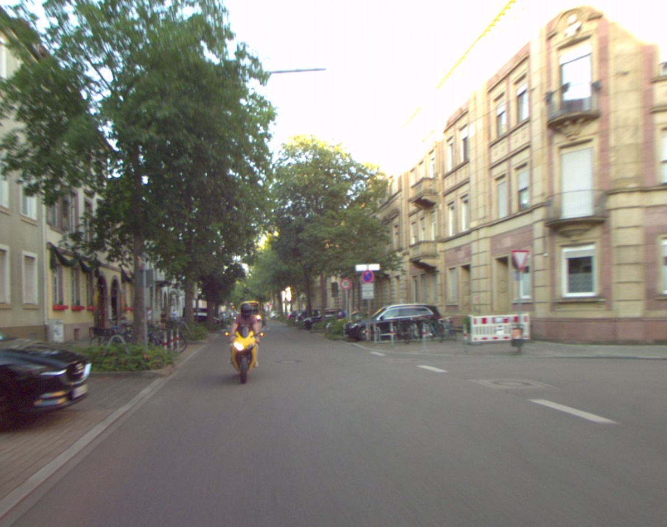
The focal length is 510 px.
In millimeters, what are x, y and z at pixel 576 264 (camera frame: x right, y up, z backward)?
(9699, -240, -23518)

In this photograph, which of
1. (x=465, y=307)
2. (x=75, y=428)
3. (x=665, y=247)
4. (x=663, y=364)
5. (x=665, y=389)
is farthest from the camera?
(x=465, y=307)

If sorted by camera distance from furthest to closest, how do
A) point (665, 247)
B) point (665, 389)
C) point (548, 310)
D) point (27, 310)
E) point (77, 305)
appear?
point (77, 305) > point (548, 310) > point (665, 247) > point (27, 310) > point (665, 389)

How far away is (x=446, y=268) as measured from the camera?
3018 centimetres

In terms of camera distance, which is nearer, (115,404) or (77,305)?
(115,404)

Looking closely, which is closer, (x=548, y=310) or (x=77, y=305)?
(x=548, y=310)

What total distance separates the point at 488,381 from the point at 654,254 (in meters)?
10.6

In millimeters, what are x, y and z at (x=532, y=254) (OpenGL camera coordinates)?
(7374, 189, -21610)

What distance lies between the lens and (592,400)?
9.26 metres

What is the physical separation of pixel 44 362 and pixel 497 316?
69.5 ft

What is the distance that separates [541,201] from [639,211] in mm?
3021

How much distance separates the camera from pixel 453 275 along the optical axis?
96.9 feet

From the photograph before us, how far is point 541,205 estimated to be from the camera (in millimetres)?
20846

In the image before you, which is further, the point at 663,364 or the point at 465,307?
the point at 465,307

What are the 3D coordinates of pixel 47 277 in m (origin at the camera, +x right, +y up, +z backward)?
(-12.34, -0.54, -19.95)

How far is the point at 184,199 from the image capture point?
624 inches

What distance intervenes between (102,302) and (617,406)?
1078 inches

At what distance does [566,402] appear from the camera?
9101mm

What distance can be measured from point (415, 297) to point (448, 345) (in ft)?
47.7

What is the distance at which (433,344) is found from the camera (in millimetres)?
21344

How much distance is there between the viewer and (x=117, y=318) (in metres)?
31.2

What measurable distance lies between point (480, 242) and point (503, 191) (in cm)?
261

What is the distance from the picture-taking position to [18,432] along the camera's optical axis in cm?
630
